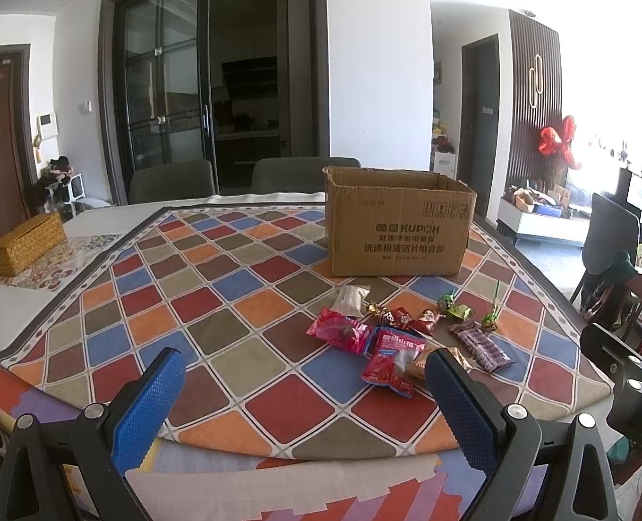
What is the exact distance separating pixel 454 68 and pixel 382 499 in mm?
4266

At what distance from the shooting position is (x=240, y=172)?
3.412 meters

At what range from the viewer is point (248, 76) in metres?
3.038

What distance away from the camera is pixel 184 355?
311mm

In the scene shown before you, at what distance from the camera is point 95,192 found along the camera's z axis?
5.393ft

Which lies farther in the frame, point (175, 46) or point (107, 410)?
point (175, 46)

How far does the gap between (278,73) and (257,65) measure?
1.900 metres

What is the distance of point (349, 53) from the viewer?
4.217 ft

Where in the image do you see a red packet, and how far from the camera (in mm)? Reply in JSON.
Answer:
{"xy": [390, 360], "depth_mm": 281}

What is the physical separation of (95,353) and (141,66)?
6.551 ft

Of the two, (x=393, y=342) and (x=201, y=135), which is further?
(x=201, y=135)

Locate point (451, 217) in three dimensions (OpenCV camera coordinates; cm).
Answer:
(20.2, -6.7, 41.5)

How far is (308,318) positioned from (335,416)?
0.153 meters

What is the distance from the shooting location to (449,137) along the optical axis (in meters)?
3.458

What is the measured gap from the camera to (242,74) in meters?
3.014

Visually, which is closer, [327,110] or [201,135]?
[327,110]

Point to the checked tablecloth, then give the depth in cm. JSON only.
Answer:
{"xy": [214, 286], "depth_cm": 44.5}

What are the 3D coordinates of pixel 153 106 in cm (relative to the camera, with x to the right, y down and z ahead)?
(-110.0, -104.4, 151.1)

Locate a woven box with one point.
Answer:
(25,243)

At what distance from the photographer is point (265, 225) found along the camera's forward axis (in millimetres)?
674
